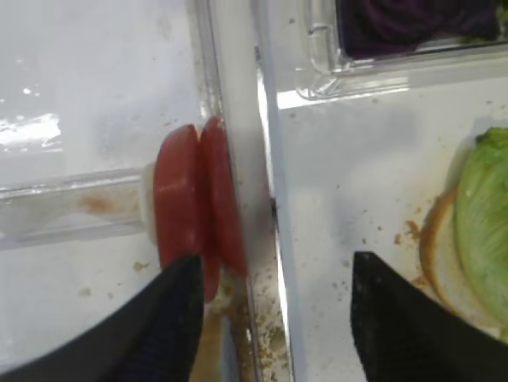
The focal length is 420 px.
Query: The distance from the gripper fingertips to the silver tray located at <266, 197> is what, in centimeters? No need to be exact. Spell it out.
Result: Thirteen centimetres.
